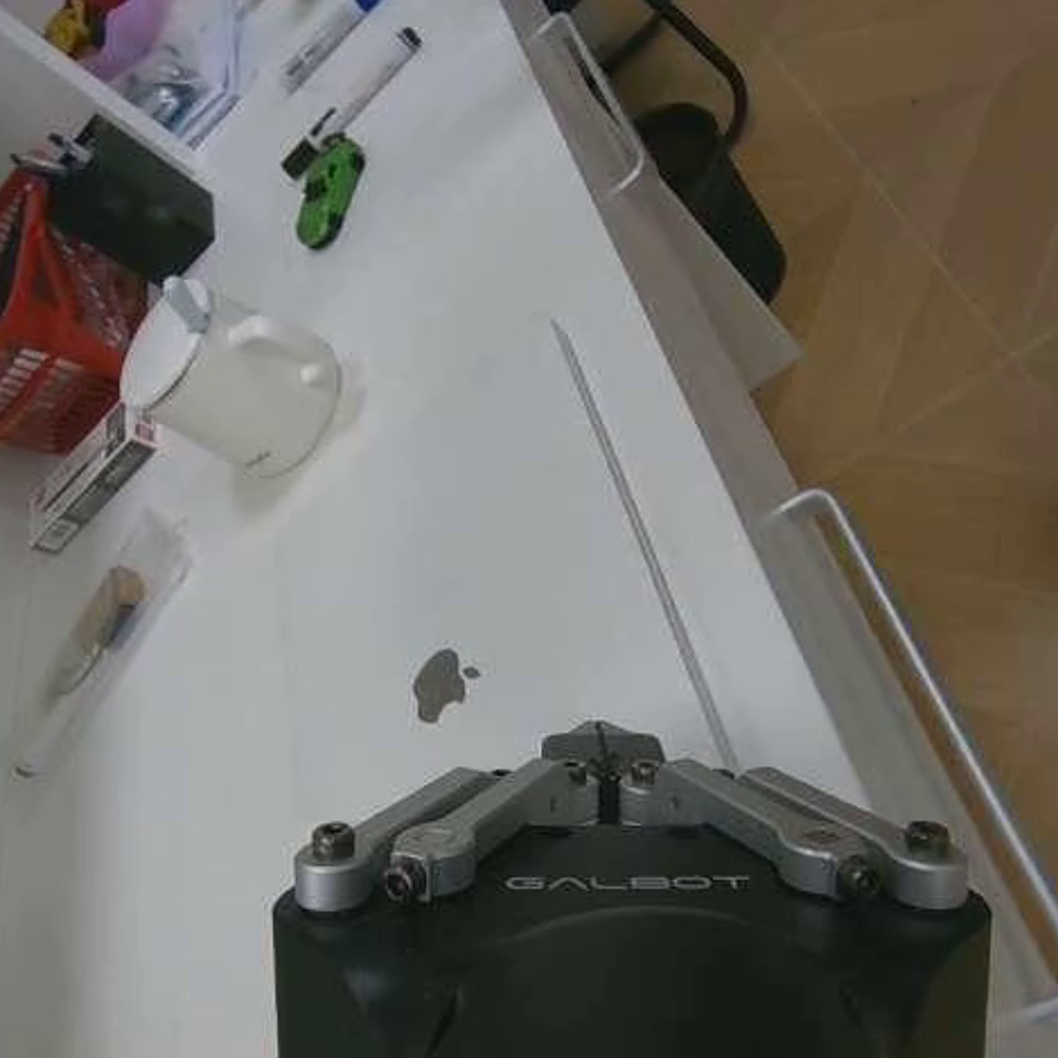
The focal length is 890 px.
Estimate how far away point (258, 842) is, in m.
0.45
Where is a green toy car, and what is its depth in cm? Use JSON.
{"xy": [328, 190], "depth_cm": 61.4}
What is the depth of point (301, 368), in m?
0.52
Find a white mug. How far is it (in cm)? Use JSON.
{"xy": [251, 384], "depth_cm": 50.0}
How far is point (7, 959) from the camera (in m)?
0.56
